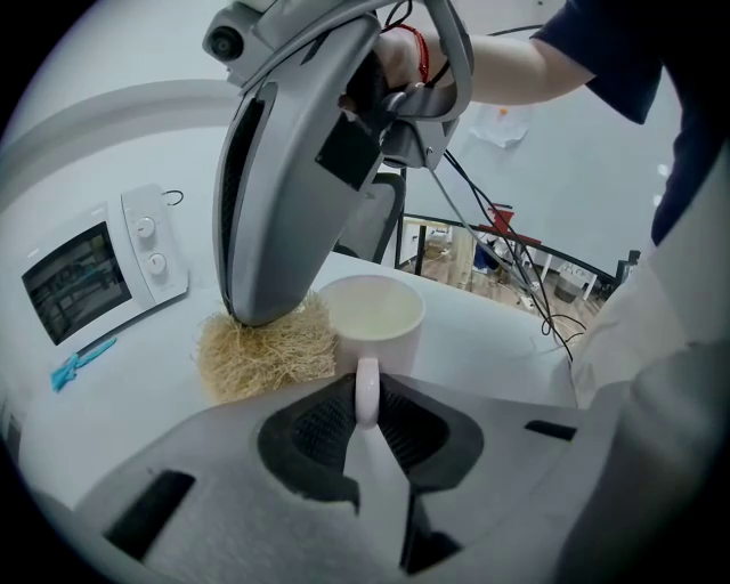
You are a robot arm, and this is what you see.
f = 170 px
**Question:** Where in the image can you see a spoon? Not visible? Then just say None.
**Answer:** None

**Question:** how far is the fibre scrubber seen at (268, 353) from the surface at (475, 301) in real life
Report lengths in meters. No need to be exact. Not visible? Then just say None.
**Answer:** 0.33 m.

